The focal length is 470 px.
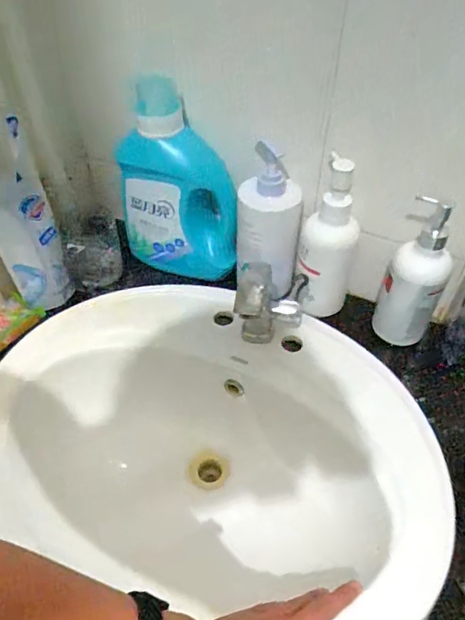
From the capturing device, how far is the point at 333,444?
0.617m

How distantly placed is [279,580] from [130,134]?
0.576 meters

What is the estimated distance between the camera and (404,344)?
0.625 meters

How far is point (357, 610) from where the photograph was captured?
0.421 m

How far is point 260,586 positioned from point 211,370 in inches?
10.09

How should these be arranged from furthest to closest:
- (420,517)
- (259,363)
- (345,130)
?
(259,363) → (345,130) → (420,517)

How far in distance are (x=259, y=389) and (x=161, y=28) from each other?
16.89 inches

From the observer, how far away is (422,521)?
1.587 ft

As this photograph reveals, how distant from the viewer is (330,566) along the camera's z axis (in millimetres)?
503

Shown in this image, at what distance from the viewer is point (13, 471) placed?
0.541m

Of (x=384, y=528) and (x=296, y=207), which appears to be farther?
(x=296, y=207)

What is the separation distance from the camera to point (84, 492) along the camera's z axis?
55.4cm

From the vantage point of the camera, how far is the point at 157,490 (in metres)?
0.586

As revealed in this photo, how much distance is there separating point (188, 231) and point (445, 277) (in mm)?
342

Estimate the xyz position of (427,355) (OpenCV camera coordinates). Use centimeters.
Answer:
(25.2, 5.9, 61.4)

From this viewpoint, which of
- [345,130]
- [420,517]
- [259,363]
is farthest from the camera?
[259,363]

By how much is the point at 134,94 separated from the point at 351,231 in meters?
0.320

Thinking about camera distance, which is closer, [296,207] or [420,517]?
[420,517]

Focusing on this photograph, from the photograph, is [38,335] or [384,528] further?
[38,335]

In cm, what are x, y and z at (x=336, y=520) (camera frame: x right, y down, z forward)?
(11.6, 23.6, 52.4)

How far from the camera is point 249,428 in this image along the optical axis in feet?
2.075

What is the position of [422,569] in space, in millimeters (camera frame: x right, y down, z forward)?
(183, 250, 453)

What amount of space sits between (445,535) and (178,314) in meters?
0.405
